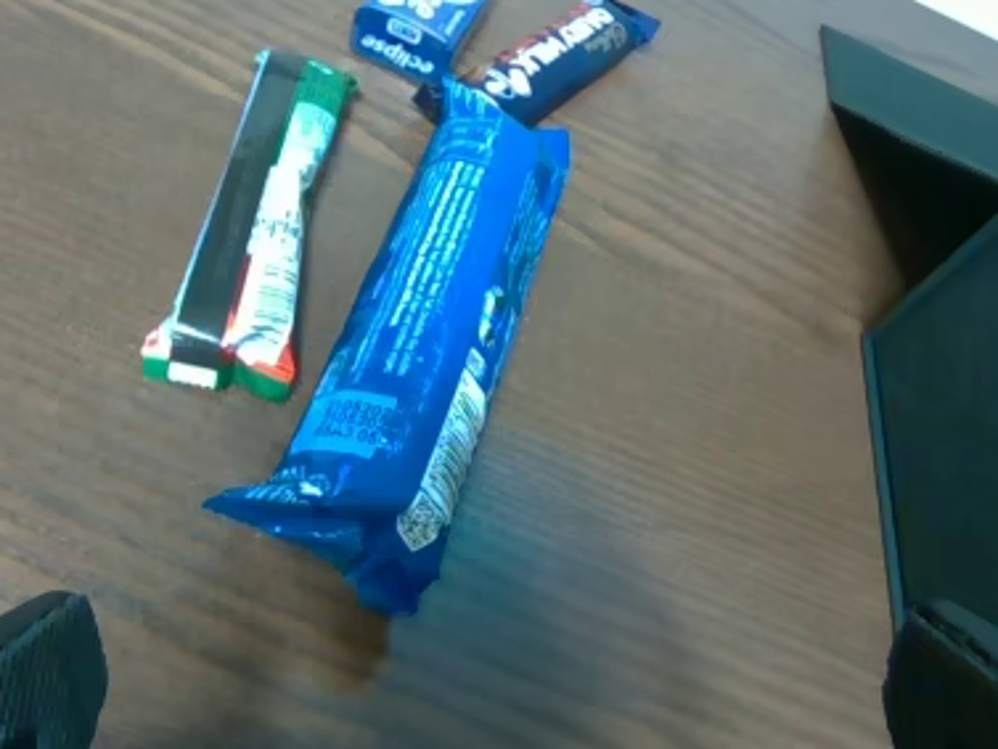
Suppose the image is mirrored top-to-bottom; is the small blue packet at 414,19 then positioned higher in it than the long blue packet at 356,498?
No.
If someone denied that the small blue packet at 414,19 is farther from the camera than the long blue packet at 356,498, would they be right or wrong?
Wrong.
